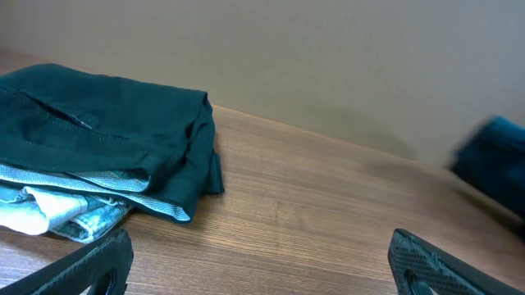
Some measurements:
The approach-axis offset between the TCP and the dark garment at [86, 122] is 21.6 centimetres.
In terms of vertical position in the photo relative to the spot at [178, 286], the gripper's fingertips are further up.
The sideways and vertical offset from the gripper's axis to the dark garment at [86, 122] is 20.4 centimetres to the left and 3.5 centimetres down.
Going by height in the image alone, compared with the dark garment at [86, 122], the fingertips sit lower.
